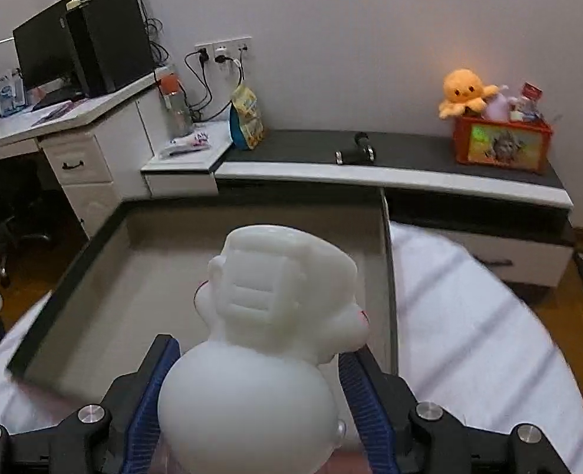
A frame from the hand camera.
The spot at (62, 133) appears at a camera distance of 100 centimeters.
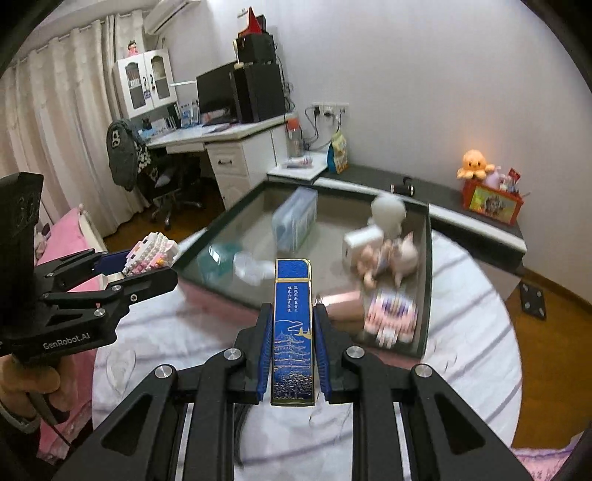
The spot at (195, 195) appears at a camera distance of 190 centimeters.
